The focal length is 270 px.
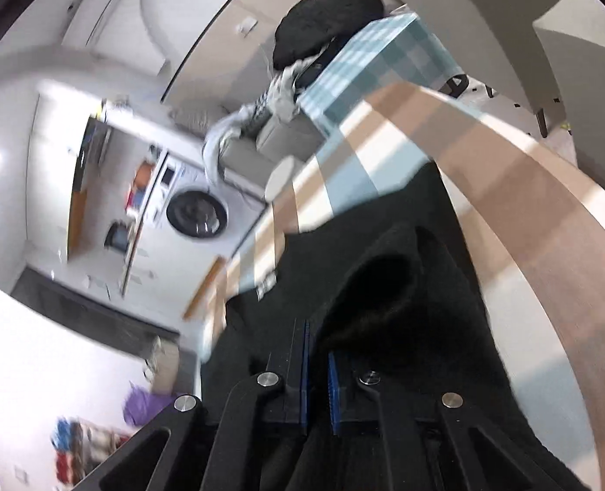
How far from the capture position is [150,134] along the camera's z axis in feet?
5.379

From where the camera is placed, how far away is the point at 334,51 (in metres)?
1.159

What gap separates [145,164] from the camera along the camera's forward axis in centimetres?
195.5

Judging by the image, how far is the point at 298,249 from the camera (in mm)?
345

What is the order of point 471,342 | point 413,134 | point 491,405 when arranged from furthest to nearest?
point 413,134
point 471,342
point 491,405

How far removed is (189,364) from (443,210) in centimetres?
179.4

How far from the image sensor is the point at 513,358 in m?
0.110

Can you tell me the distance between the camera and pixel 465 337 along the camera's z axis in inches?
5.14

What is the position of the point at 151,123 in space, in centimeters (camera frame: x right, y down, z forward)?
(-112.8, -92.1, 160.4)

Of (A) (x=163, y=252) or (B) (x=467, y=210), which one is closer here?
(B) (x=467, y=210)

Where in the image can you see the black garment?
(390, 283)

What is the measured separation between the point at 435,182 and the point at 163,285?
9.868 feet

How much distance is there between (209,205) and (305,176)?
1772mm

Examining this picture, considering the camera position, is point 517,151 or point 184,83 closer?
point 517,151

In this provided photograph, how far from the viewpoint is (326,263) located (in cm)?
29.0

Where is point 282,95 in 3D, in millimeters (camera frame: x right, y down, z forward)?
(-120, -859, 1341)

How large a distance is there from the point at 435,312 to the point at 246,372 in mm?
278

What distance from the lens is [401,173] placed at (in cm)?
26.6
